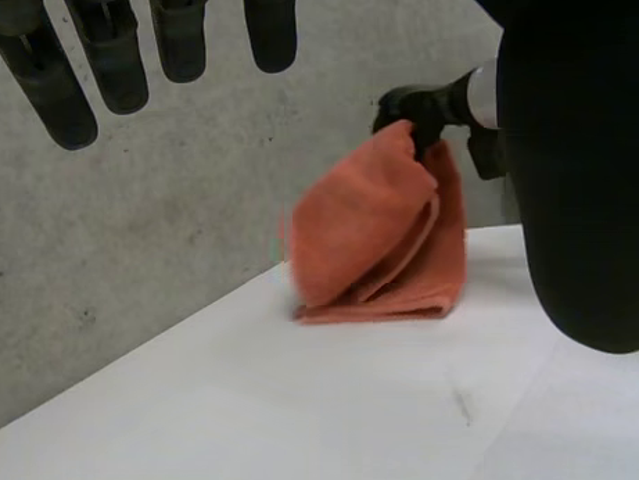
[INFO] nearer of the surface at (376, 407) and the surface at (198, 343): surface at (376, 407)
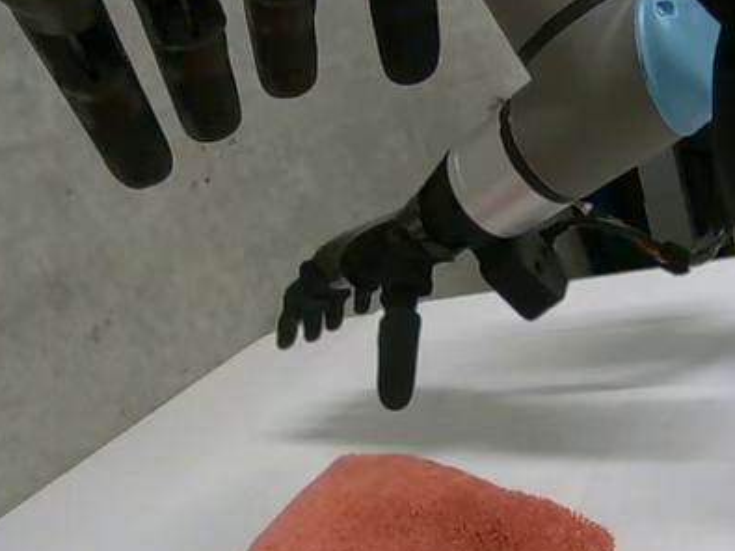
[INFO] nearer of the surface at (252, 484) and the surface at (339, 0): surface at (252, 484)
